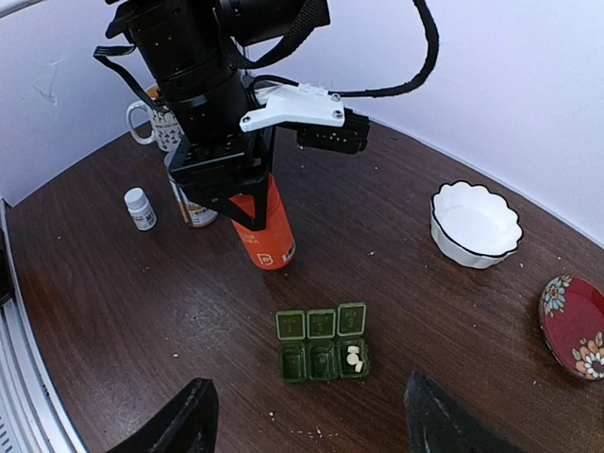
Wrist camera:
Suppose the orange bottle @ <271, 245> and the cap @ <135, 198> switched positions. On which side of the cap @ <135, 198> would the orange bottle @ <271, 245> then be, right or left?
left
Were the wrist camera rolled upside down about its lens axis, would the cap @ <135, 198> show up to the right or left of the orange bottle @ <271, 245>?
right
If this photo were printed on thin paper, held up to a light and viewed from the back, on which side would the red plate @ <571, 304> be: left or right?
left
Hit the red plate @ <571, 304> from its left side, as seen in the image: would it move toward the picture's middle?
no
